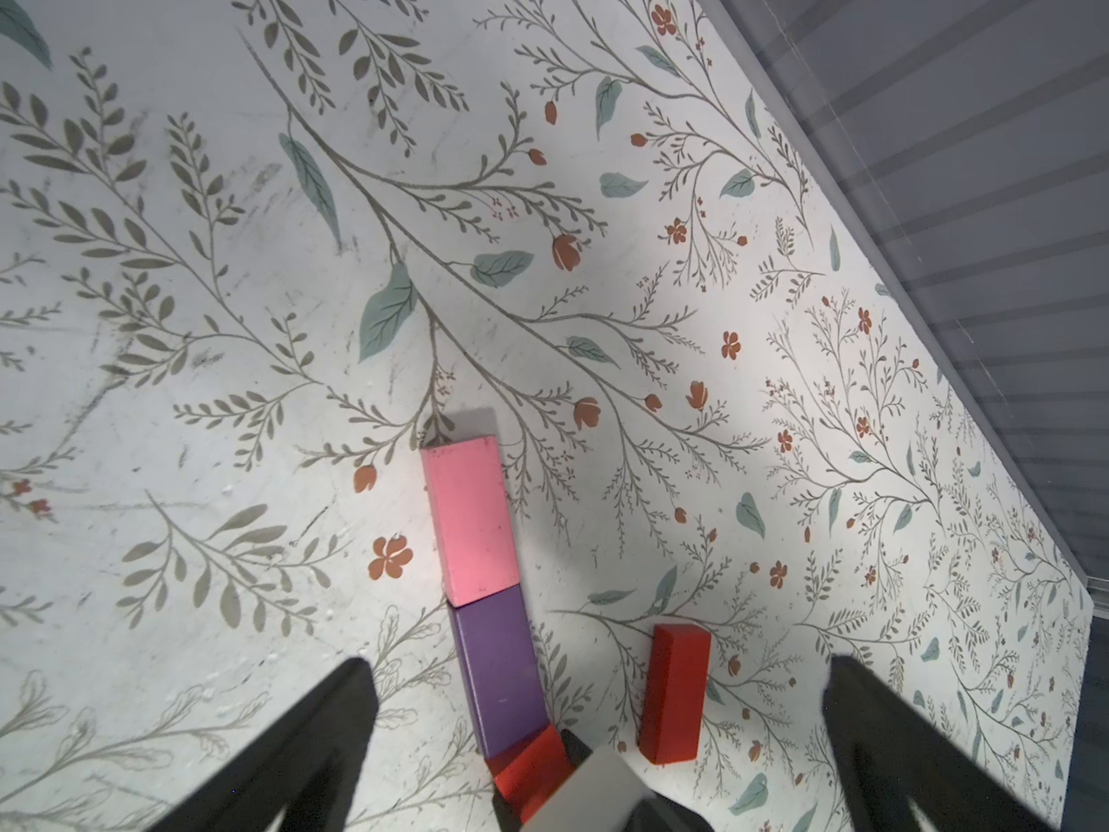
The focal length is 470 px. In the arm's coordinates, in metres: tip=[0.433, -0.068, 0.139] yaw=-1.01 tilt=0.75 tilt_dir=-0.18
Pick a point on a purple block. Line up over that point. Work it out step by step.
Purple block: pixel (497, 660)
Spot straight below the gripper: (454, 567)
Error right in the image ~ 0.018 m
Error up in the image ~ -0.037 m
Image right, in the arm's axes = (cos(yaw), sin(yaw)) = (cos(-1.01), sin(-1.01)) = (0.532, -0.847)
Image up, in the arm's axes = (-sin(yaw), cos(yaw)) = (0.847, 0.532)
Move = error right * image right + error up * image up = 0.018 * (0.532, -0.847) + (-0.037) * (0.847, 0.532) = (-0.022, -0.035) m
Target = tip + move = (0.433, -0.068) + (-0.022, -0.035) = (0.411, -0.103) m
Distance to move = sqrt((-0.022)**2 + (-0.035)**2) = 0.041 m
Lined up already (within 0.02 m)? 0.041 >= 0.02, so no
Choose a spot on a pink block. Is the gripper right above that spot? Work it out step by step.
Pink block: pixel (465, 475)
Spot straight below the gripper: (454, 567)
Error right in the image ~ 0.004 m
Error up in the image ~ 0.033 m
Image right, in the arm's axes = (cos(yaw), sin(yaw)) = (cos(-1.01), sin(-1.01)) = (0.532, -0.847)
Image up, in the arm's axes = (-sin(yaw), cos(yaw)) = (0.847, 0.532)
Move = error right * image right + error up * image up = 0.004 * (0.532, -0.847) + 0.033 * (0.847, 0.532) = (0.030, 0.014) m
Target = tip + move = (0.433, -0.068) + (0.030, 0.014) = (0.463, -0.054) m
Distance to move = sqrt(0.030**2 + 0.014**2) = 0.033 m
Lined up (within 0.02 m)? 0.033 >= 0.02, so no
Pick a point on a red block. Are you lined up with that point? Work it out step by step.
Red block: pixel (682, 643)
Spot straight below the gripper: (454, 567)
Error right in the image ~ 0.116 m
Error up in the image ~ -0.052 m
Image right, in the arm's axes = (cos(yaw), sin(yaw)) = (cos(-1.01), sin(-1.01)) = (0.532, -0.847)
Image up, in the arm's axes = (-sin(yaw), cos(yaw)) = (0.847, 0.532)
Move = error right * image right + error up * image up = 0.116 * (0.532, -0.847) + (-0.052) * (0.847, 0.532) = (0.018, -0.126) m
Target = tip + move = (0.433, -0.068) + (0.018, -0.126) = (0.451, -0.194) m
Distance to move = sqrt(0.018**2 + (-0.126)**2) = 0.127 m
Lined up (within 0.02 m)? 0.127 >= 0.02, so no
